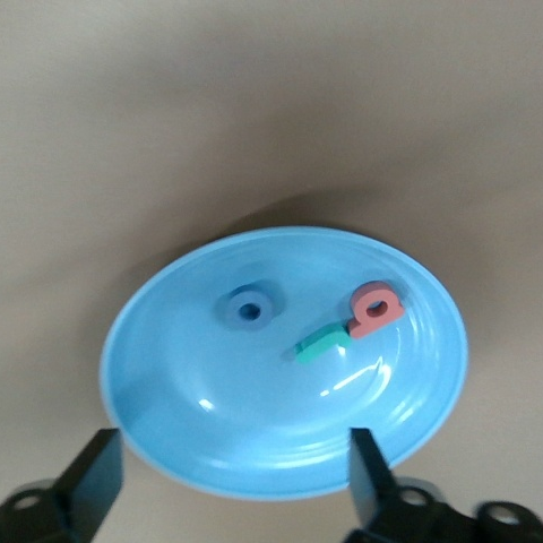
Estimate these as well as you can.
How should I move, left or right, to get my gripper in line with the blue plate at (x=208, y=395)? Hmm, left.
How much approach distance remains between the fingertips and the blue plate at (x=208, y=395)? Approximately 9.7 centimetres.
